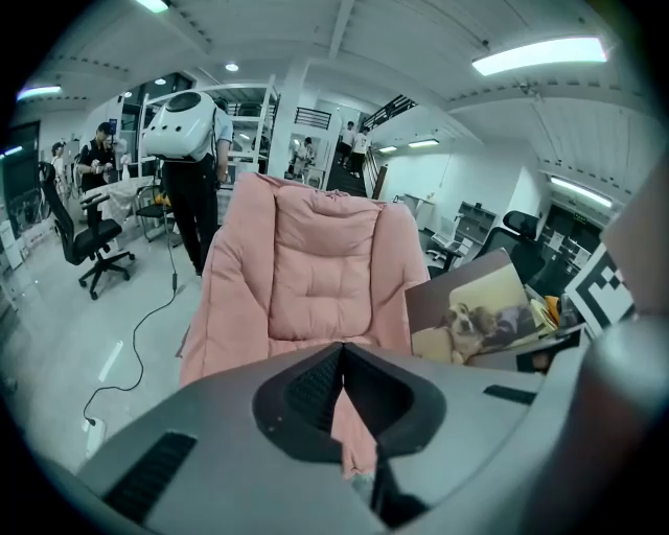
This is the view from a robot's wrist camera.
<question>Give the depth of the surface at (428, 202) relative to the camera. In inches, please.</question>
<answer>About 133.2 in.</answer>
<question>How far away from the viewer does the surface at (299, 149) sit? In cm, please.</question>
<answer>About 366.6 cm.</answer>
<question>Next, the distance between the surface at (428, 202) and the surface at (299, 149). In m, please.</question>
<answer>About 3.627 m.</answer>
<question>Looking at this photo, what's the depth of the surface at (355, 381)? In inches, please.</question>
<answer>About 3.5 in.</answer>
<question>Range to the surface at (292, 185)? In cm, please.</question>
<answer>About 47.4 cm.</answer>
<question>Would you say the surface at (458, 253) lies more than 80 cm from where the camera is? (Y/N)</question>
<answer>Y.</answer>
